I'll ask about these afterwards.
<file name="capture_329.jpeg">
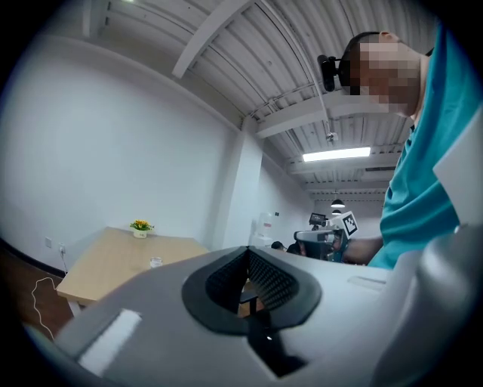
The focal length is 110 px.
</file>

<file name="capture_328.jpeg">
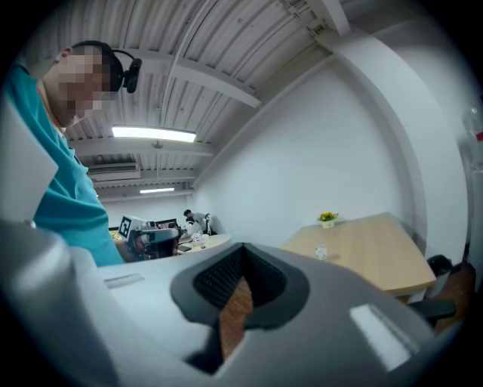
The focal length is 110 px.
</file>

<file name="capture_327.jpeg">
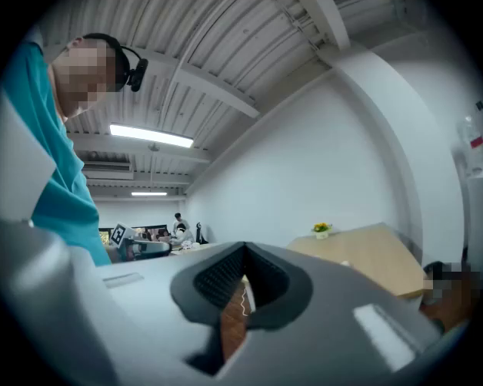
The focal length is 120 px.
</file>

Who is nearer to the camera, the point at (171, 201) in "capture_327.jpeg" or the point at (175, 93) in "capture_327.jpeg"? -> the point at (175, 93) in "capture_327.jpeg"
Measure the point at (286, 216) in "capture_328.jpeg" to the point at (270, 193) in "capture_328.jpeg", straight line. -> about 0.41 m
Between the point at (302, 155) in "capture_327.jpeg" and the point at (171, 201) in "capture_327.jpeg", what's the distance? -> about 5.27 m
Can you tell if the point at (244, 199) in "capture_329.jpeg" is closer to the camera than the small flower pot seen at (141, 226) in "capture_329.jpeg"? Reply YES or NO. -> NO
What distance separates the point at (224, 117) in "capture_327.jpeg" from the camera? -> about 1.85 m
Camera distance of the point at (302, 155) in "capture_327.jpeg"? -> about 1.26 m
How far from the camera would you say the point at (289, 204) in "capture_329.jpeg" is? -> about 3.38 m
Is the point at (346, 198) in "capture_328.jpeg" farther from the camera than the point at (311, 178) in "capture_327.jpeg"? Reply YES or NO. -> NO
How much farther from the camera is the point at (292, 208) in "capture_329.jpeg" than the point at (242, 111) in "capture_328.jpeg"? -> 1.74 m
